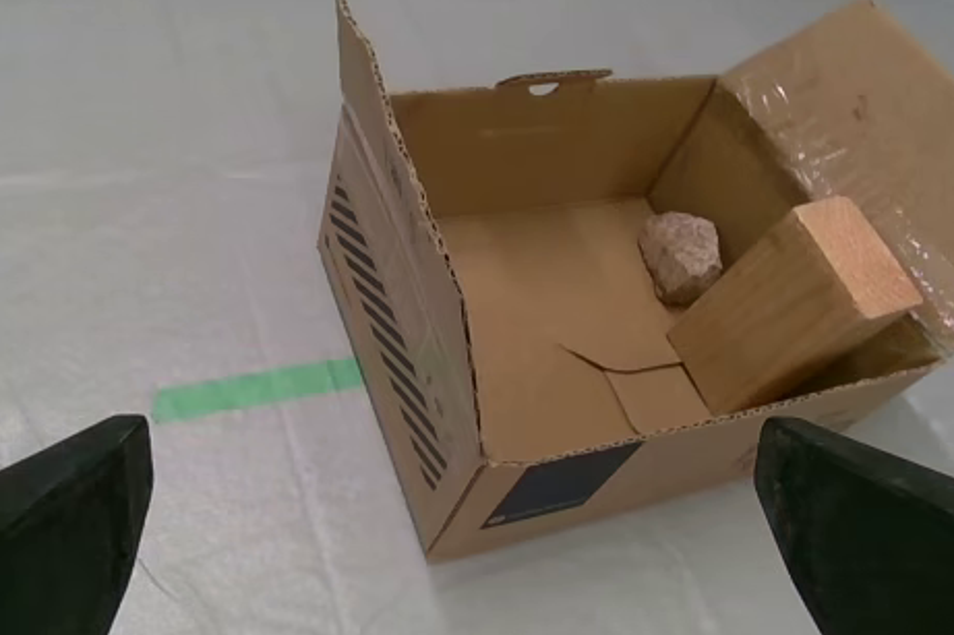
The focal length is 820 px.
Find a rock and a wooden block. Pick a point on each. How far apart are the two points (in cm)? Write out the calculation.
Rock: at (686, 253), depth: about 43.8 cm
Wooden block: at (793, 305), depth: about 36.1 cm
Offset across the image: about 3.5 cm
Depth offset = 43.8 - 36.1 = 7.7 cm
Distance = sqrt(offset across the image^2 + depth offset^2) = sqrt(3.5^2 + 7.7^2) = 8.5 cm
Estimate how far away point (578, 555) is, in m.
0.359
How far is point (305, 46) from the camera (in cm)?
53.6
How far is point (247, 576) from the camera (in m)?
0.329
